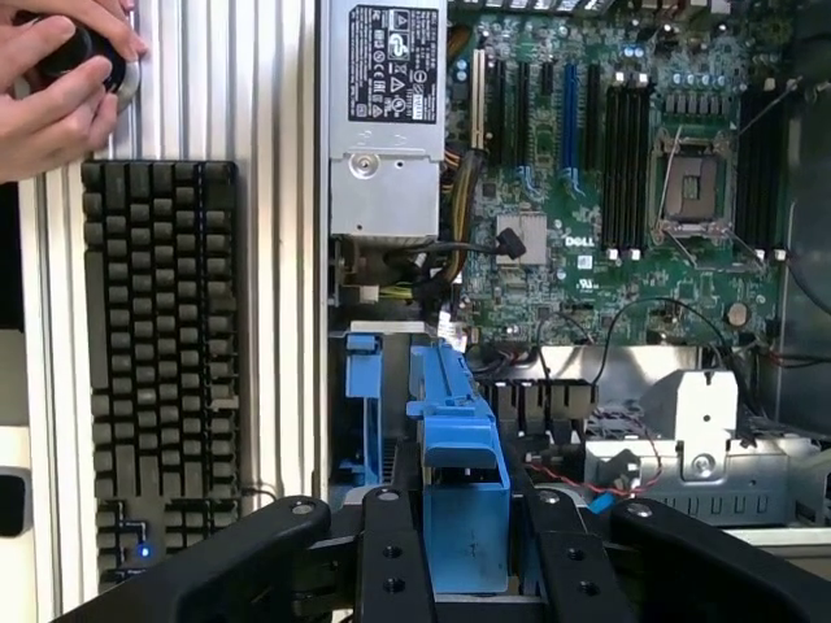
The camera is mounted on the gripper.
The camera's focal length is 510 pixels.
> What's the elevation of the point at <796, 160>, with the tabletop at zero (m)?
Roughly 0.019 m
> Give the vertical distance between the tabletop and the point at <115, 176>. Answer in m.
Roughly 0.034 m
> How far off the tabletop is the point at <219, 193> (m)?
Roughly 0.025 m
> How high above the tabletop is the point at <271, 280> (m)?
Roughly 0.000 m
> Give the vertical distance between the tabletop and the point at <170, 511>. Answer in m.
Roughly 0.030 m
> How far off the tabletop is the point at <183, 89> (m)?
Roughly 0.000 m
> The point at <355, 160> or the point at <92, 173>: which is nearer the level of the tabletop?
The point at <92, 173>
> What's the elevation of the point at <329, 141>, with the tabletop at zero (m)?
Roughly 0.167 m
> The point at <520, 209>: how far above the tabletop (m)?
Roughly 0.015 m
